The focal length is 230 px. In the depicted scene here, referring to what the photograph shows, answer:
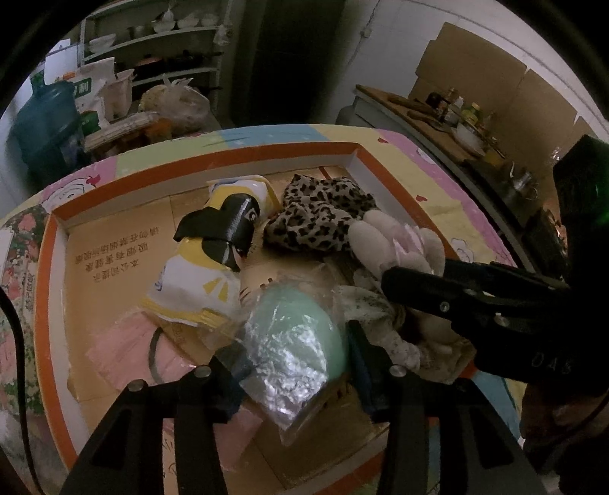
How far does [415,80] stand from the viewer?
95.6 cm

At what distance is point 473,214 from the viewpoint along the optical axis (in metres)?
0.275

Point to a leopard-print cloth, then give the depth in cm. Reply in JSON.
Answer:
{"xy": [320, 213], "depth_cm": 14.9}

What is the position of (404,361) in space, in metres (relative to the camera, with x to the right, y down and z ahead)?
(0.054, 0.050, 0.109)

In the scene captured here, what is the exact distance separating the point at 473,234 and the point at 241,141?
31.0 cm

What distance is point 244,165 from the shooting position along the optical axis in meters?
0.177

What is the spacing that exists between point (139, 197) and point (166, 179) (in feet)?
0.087

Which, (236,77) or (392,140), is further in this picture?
(236,77)

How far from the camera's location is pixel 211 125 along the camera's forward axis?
73.0 cm

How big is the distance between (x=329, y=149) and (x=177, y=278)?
0.593ft

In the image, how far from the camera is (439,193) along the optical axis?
0.891 ft

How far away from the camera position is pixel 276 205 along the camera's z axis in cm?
15.9

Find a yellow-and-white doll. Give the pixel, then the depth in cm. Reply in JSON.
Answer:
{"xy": [213, 263], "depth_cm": 10.7}

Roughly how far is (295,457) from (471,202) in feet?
1.298

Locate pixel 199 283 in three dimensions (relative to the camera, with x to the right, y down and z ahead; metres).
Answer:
(-0.048, 0.008, 0.103)

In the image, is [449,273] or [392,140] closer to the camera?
[449,273]

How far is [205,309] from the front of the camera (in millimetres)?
101

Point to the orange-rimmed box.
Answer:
[57,267]

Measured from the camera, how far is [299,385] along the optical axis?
0.079 meters

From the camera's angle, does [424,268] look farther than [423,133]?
No
